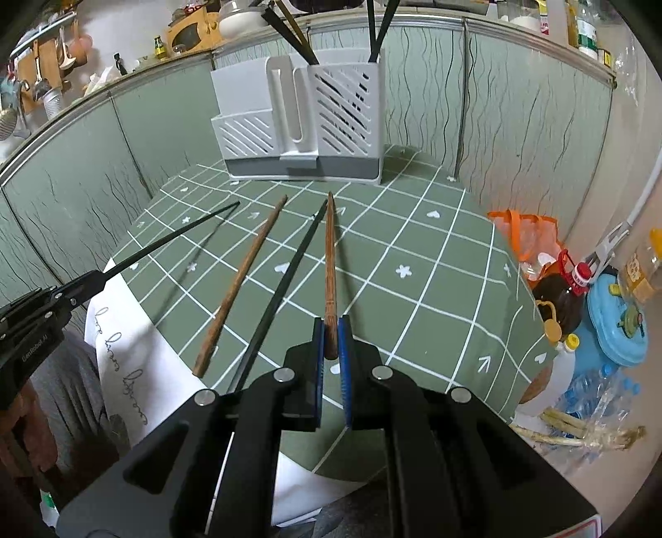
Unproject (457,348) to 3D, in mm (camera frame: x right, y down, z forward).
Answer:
(96, 62, 165)

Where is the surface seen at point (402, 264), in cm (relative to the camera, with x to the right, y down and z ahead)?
(6.8, 0.0, 22.7)

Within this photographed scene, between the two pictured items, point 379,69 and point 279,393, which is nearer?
point 279,393

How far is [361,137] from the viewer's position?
0.925ft

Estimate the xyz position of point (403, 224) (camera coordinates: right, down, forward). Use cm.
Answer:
(8.1, -4.4, 26.6)

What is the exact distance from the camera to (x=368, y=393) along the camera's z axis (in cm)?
7.4

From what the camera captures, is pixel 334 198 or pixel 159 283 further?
pixel 334 198

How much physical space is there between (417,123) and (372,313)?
2.115 ft

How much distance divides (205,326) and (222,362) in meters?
0.04

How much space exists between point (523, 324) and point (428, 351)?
107 mm

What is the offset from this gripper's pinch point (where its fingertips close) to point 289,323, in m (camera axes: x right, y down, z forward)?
(-0.032, 0.010, 0.069)

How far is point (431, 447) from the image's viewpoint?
0.05 metres

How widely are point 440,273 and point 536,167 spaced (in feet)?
2.01

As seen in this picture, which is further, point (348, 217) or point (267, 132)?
point (267, 132)

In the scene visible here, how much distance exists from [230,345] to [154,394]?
8.7cm

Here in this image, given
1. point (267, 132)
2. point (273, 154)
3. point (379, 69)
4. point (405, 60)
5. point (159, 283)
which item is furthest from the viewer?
point (405, 60)

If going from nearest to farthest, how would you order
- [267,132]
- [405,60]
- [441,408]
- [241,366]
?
[441,408] < [241,366] < [267,132] < [405,60]

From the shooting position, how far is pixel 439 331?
17.7 centimetres

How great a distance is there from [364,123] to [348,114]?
0.02 metres

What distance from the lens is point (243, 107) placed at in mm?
300

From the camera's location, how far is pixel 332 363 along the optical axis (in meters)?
0.17

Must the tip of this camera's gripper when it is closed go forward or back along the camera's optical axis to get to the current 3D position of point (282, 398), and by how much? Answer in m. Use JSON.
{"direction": "back", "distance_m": 0.058}

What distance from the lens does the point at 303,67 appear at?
8.95 inches

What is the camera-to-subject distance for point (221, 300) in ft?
0.72

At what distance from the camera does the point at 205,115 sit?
80.6cm

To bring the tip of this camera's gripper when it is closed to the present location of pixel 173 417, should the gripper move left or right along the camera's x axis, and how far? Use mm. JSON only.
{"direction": "left", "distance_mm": 47}

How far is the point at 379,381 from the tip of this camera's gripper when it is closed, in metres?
0.06
